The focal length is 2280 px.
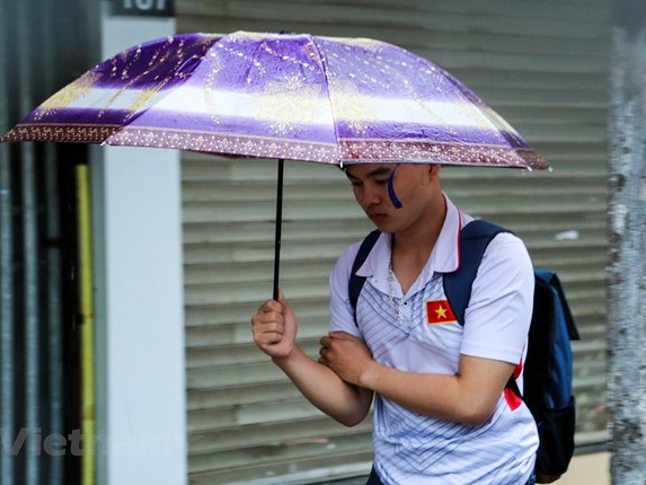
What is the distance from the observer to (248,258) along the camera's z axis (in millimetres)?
11086

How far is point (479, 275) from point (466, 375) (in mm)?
257

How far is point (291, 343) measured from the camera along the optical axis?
18.6ft

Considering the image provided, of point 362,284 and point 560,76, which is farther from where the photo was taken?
point 560,76

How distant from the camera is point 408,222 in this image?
5523 mm

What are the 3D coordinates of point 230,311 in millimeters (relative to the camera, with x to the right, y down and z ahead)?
(-447, 335, 11008)

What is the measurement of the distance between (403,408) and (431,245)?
0.42m

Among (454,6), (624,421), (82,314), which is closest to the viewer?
(624,421)

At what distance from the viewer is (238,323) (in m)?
11.0

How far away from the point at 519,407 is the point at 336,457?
6210 mm

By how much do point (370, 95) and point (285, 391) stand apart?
20.8 ft

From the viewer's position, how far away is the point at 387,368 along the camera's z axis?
5.53 metres

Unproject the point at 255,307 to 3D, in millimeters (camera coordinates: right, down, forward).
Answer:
(-331, 317, 11141)

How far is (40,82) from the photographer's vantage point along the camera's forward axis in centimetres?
994

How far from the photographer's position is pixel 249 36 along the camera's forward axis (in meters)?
5.41

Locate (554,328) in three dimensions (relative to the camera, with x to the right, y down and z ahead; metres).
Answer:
(0.63, 0.24, 6.23)

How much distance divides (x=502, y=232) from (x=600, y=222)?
7.92m

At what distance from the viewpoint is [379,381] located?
550 centimetres

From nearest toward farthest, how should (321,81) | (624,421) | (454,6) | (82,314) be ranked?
(624,421) < (321,81) < (82,314) < (454,6)

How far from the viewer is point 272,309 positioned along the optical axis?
568 cm

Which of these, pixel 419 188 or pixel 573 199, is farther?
pixel 573 199

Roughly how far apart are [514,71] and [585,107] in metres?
0.72
